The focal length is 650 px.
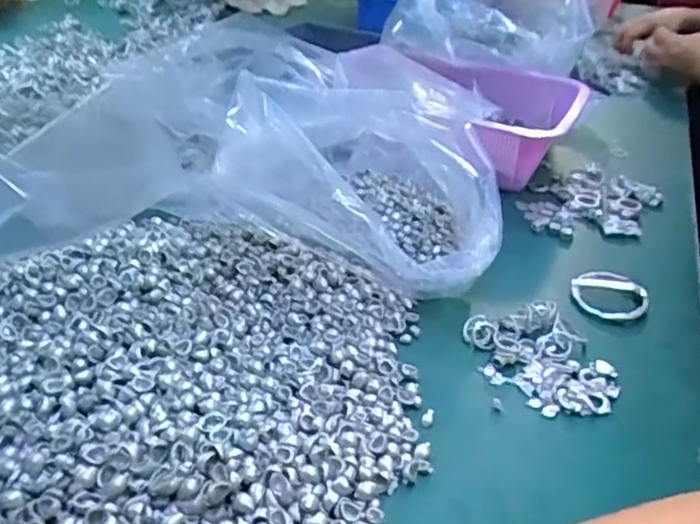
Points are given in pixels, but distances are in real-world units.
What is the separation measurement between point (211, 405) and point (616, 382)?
0.268 meters

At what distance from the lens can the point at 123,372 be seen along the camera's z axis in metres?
0.389

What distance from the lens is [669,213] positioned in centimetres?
63.8

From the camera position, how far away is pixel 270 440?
0.369 meters

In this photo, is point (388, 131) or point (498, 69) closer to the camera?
point (388, 131)

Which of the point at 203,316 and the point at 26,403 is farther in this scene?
the point at 203,316

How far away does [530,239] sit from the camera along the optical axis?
23.29 inches

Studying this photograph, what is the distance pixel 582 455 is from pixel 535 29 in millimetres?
476

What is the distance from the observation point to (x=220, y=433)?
1.203 ft

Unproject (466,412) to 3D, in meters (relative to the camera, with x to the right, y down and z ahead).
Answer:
(0.075, 0.097, 0.418)

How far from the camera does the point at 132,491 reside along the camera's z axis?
32.4 cm

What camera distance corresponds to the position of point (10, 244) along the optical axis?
477mm

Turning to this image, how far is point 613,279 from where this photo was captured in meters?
0.527

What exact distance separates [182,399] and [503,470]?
0.195 metres

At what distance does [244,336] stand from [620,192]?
0.412 meters

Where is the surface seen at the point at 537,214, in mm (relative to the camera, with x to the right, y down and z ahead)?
(181, -46, 623)

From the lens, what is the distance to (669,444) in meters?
0.398

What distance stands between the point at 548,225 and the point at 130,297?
14.90 inches

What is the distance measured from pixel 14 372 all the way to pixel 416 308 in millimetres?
278

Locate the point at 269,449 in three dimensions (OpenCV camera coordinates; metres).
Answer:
(-0.046, 0.106, 0.365)

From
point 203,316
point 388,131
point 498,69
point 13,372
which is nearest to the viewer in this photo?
point 13,372

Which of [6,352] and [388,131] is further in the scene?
[388,131]

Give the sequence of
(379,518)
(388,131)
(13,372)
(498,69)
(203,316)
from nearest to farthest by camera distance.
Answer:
(379,518) → (13,372) → (203,316) → (388,131) → (498,69)
